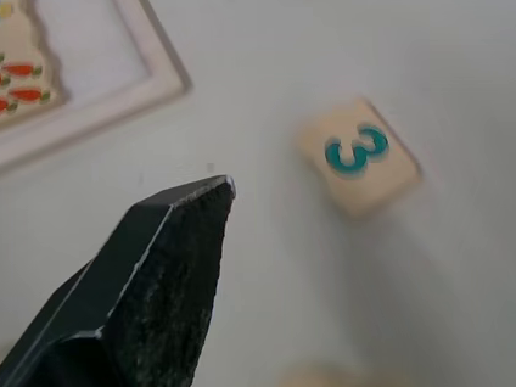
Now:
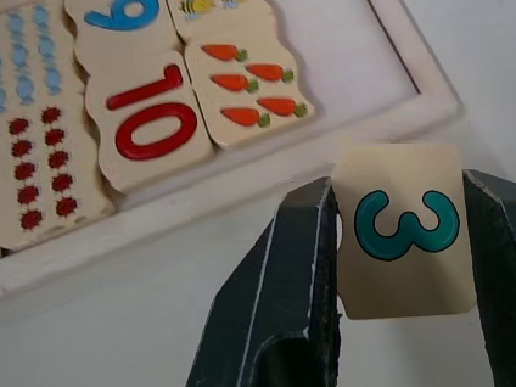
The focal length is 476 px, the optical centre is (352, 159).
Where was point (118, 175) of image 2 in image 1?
out of view
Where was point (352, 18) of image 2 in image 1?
[101, 24]
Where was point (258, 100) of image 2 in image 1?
[9, 92]
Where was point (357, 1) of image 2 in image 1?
[107, 10]
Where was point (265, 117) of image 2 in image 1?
[13, 105]
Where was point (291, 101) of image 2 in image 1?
[37, 91]
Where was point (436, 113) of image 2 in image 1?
[163, 91]
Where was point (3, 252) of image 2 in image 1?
out of view
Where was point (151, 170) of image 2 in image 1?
out of view
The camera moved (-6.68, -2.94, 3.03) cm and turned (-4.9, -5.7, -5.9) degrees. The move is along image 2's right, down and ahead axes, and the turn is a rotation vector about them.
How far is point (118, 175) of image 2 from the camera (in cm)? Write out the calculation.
Match in image 1: out of view, so can't triangulate
Depth ≈ 12.1 cm
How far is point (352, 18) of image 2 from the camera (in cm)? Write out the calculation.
Match in image 1: (101, 24)
Lens distortion: small
With the camera's turn undone = (101, 24) rotated by (4.9, 5.7, 5.9) degrees = (169, -37)
Parallax in x = 169 − 352 = -183 px
Pixels from centre = 169 − 352 = -183 px
Depth = (focal length × move right − pixels from centre × move ahead) ÷ parallax = (476 × (-6.68) − (-183) × 3.03) ÷ (-183) = (-3179.68 − (-554.49)) ÷ (-183) = -2625.19 ÷ (-183) = 14.3 cm
